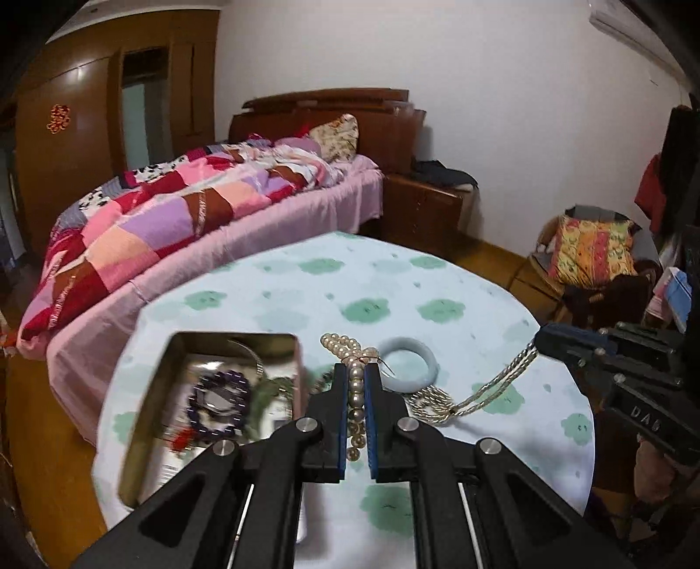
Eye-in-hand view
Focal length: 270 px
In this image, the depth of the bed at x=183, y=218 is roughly 0.761 m.
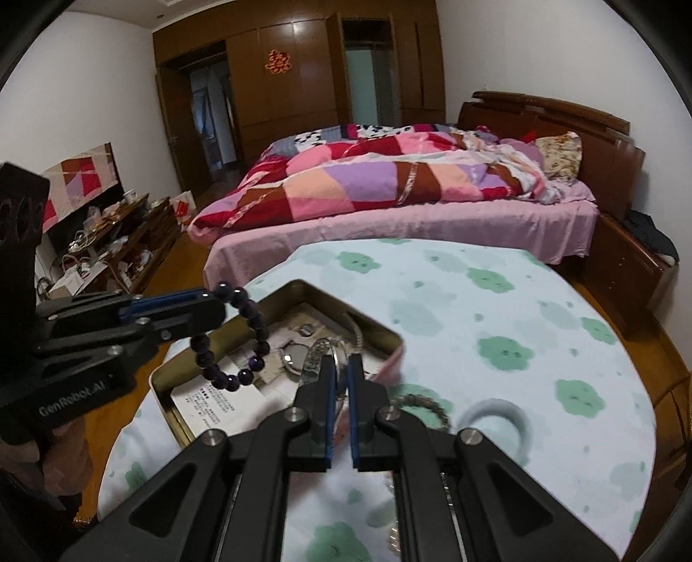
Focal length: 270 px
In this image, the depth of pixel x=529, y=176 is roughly 0.912 m.
